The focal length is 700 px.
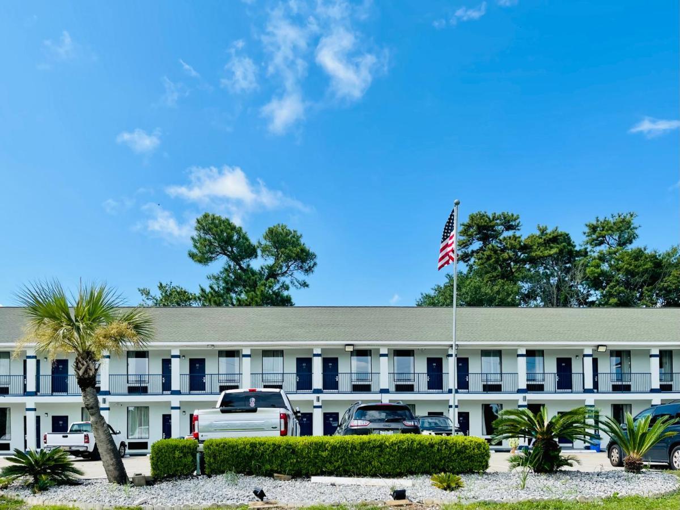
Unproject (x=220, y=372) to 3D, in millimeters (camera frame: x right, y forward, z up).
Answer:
(-5487, 31938, -5384)

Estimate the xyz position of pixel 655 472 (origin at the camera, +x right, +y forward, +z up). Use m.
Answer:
(6.08, 13.42, -4.19)

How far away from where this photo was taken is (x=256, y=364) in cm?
3206

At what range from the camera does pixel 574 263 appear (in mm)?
55656

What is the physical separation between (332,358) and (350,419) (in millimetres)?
16056

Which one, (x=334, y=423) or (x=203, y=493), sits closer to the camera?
(x=203, y=493)

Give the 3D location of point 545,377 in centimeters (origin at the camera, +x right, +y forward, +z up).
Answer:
(940, 3184, -560)

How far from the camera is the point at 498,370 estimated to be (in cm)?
3219

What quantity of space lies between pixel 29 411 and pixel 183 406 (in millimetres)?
6464

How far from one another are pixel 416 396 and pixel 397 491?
789 inches

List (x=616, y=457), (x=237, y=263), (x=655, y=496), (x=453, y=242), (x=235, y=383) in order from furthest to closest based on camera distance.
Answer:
(x=237, y=263)
(x=235, y=383)
(x=453, y=242)
(x=616, y=457)
(x=655, y=496)

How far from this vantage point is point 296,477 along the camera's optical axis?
13.0 m

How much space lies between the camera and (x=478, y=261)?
56.9m

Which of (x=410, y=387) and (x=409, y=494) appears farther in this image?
(x=410, y=387)

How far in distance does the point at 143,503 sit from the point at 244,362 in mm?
18974

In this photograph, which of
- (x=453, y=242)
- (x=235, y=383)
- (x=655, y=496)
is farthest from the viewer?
(x=235, y=383)

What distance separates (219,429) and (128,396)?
17.7 m

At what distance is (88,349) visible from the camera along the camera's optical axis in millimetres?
13812

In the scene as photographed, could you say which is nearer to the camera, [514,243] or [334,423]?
[334,423]

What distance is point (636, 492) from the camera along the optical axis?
11617 mm

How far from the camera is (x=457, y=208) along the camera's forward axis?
24469 mm

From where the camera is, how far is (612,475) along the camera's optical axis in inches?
511

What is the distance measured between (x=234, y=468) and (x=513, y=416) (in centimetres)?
548
